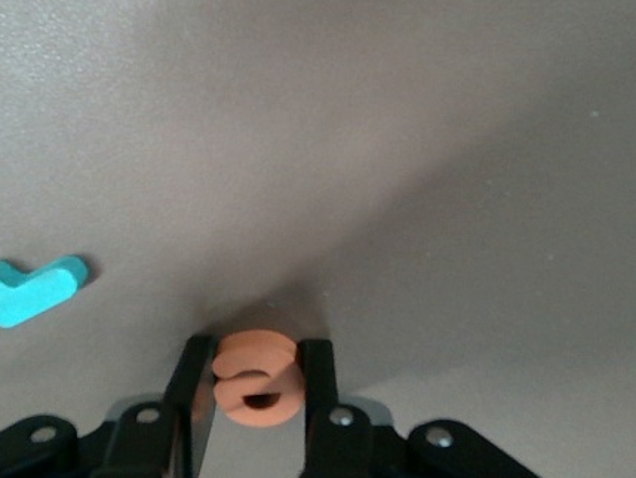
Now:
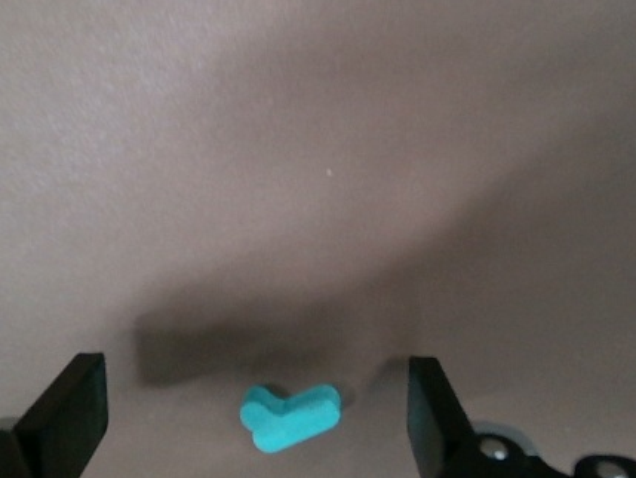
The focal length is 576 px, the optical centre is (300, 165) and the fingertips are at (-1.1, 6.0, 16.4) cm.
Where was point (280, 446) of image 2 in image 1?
[18, 320]
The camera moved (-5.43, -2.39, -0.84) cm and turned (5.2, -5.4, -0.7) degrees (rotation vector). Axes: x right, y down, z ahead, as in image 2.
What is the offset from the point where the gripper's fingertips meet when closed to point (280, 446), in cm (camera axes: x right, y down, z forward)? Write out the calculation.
Same point in image 1: (18, 320)
Lens distortion: small
With the camera's turn undone = (18, 320) rotated by (-5.2, 5.4, 0.7) degrees = (74, 367)
Shift in x = 74 - 280 = -206 px
Pixels from centre = 74 - 300 = -226 px
Depth = (focal length * move right - pixels from centre * move ahead) / shift = (576 * (-5.43) - (-226) * (-0.84)) / (-206) = (-3127.68 - 189.84) / (-206) = -3317.52 / (-206) = 16.1 cm
Right of the camera = (x - centre x) * depth / focal length = (280 - 300) * 16.1 / 576 = -0.6 cm
Down from the camera = (y - centre y) * depth / focal length = (446 - 165) * 16.1 / 576 = 7.9 cm
Offset = (right, down, depth) - fingertips = (-0.6, 7.9, 16.1) - (-1.1, 6.0, 16.4) = (0.5, 1.9, -0.3) cm
If I closed now, would that point be between the fingertips? no
